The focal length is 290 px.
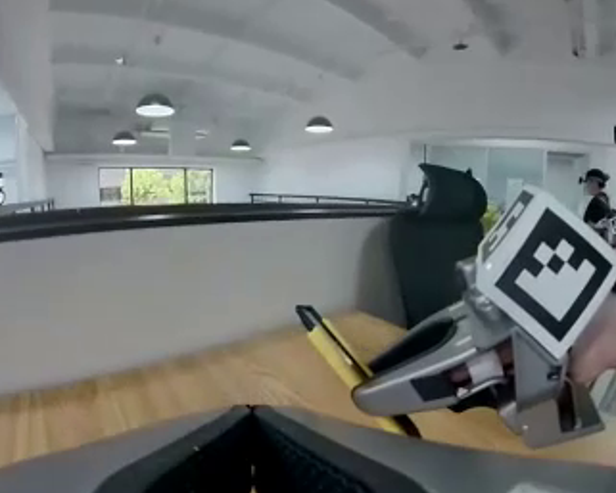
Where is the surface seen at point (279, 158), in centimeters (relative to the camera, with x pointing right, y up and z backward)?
(-63.1, 205.3, -659.0)

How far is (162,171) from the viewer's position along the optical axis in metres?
5.860

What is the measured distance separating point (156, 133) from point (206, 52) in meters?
2.372

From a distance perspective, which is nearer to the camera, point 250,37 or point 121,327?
point 121,327

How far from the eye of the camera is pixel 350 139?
6.054 meters

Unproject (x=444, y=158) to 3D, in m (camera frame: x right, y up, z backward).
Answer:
(2.893, 1.870, -5.941)

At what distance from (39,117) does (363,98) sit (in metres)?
5.809

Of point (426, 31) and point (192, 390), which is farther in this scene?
point (426, 31)

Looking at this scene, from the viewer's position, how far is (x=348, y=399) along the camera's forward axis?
0.419 m

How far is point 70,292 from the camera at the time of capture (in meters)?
0.342

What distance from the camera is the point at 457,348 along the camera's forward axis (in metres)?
0.174

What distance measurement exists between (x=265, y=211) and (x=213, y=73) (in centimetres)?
561.5

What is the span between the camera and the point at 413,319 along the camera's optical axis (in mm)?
798

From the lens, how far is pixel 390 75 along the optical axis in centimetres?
531.4

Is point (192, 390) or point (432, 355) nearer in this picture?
point (432, 355)

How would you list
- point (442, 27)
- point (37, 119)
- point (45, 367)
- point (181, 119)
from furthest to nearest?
1. point (181, 119)
2. point (442, 27)
3. point (37, 119)
4. point (45, 367)

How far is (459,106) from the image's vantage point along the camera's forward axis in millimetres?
4775

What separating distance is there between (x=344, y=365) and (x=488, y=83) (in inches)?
234.04

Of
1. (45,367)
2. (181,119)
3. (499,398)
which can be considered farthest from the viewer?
(181,119)

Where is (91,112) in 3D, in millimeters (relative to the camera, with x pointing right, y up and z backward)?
(-4654, 3134, -5078)

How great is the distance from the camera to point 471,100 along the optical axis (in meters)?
4.642

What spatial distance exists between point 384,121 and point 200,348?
237.53 inches

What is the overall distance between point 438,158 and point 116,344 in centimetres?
668.6
